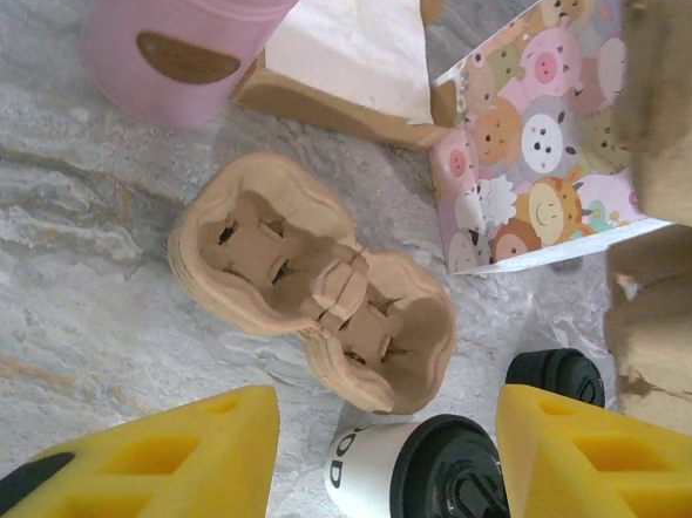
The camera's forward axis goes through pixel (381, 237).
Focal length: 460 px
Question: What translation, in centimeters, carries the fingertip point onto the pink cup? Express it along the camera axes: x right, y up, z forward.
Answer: (-11.5, 14.8, 15.7)

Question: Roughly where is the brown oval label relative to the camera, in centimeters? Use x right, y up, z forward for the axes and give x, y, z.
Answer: (-11.7, 10.4, 27.1)

